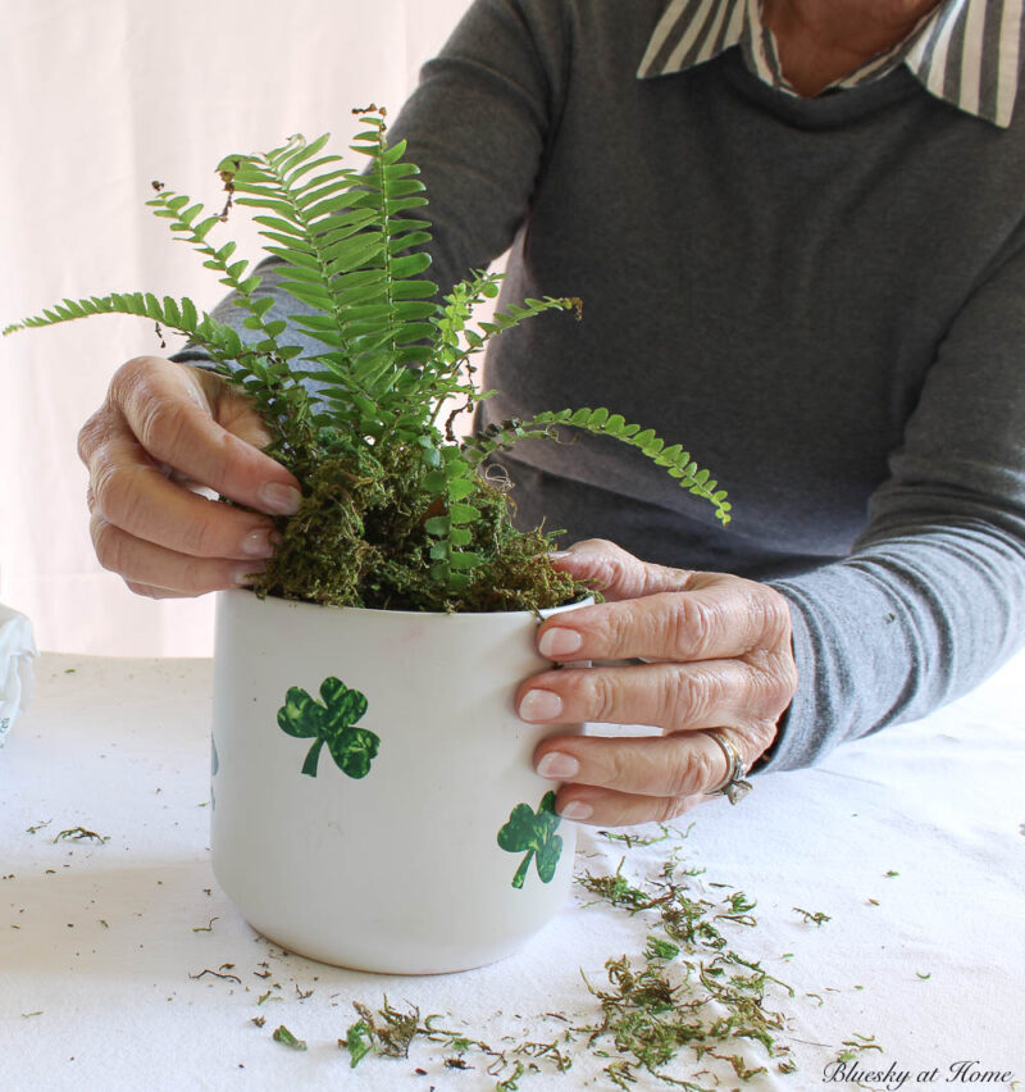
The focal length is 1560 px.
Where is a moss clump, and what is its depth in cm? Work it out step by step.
Position in the image: (393, 542)
Edge pixels: (281, 519), (588, 588)
Span in pixels = sqrt((588 - 281)^2 + (588 - 519)^2) = 315 px
Real span: about 12.8 cm
Depth = focal length * real span / span in pixels = 1560 * 12.8 / 315 = 63.4 cm
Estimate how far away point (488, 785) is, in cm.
62.4
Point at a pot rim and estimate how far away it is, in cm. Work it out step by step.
Position in the image: (404, 614)
Edge pixels: (217, 594), (593, 604)
Span in pixels = sqrt((593 - 217)^2 + (604 - 594)^2) = 376 px
Real span: about 14.7 cm
Depth = focal length * real span / span in pixels = 1560 * 14.7 / 376 = 61.0 cm
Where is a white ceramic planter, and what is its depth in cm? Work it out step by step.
Position in the image: (388, 804)
Edge pixels: (247, 591), (493, 960)
Span in pixels = sqrt((493 - 247)^2 + (960 - 591)^2) = 443 px
Real span: about 17.7 cm
Depth = focal length * real span / span in pixels = 1560 * 17.7 / 443 = 62.3 cm
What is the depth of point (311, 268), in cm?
63.6
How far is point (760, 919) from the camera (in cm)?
70.3
